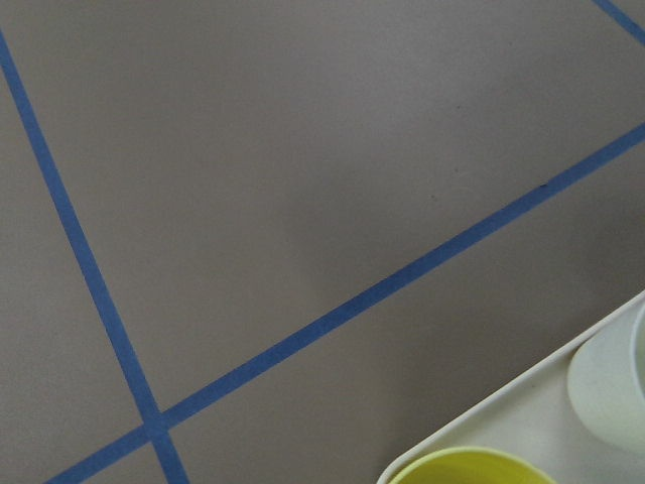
(1) Given the point at [306, 133] and the point at [437, 292], return the one closer to the camera.
Solution: The point at [437, 292].
(2) Given the point at [623, 21] and the point at [323, 234], return the one closer to the camera.
Solution: The point at [323, 234].
(3) Checking: how far is the point at [89, 31] from my camera right now?
Solution: Around 36.1 centimetres.
